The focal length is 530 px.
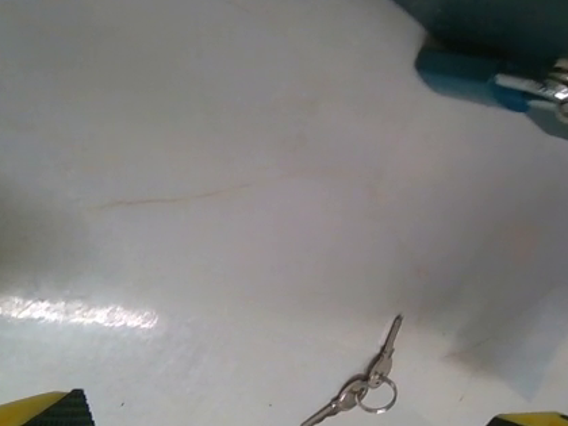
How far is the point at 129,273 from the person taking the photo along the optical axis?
0.125 m

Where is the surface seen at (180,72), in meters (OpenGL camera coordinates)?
(-0.021, 0.029, -0.112)

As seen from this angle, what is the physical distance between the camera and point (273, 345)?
0.162 m

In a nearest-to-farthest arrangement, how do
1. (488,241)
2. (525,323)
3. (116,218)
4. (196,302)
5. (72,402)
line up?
(72,402) → (116,218) → (196,302) → (488,241) → (525,323)

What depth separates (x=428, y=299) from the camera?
0.201m

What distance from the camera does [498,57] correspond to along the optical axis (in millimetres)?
129

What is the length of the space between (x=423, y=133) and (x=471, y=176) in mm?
35

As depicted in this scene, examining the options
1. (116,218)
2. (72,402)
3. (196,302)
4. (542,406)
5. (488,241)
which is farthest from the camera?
(542,406)

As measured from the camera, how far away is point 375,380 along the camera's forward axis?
20.3cm

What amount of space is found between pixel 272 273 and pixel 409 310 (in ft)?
0.233

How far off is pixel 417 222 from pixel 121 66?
0.359 feet

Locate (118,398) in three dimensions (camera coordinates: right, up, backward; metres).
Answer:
(-0.041, -0.047, -0.138)

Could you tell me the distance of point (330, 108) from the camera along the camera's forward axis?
0.137m

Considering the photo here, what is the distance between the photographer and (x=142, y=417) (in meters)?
0.145

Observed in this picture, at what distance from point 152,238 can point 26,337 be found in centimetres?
3.3

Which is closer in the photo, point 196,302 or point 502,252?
point 196,302

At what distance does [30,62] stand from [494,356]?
24.1cm

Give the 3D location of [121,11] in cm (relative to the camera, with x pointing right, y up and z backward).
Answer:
(-3.0, 3.7, -10.2)

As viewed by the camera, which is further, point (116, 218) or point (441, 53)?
point (441, 53)

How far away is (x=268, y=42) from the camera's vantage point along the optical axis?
120 millimetres

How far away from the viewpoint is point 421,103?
0.509ft

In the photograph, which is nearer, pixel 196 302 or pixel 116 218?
pixel 116 218

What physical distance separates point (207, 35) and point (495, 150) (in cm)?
11.9
